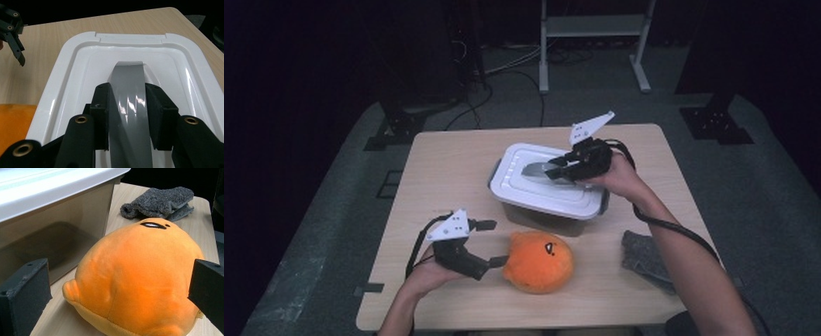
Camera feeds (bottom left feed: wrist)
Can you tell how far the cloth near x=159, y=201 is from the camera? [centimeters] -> 37.6 cm
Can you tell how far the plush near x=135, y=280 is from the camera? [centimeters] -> 13.6 cm
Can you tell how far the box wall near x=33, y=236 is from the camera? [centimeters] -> 17.0 cm
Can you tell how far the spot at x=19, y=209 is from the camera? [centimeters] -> 13.3 cm
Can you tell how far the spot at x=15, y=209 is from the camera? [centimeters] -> 12.9 cm
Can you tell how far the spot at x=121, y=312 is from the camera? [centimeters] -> 13.6 cm
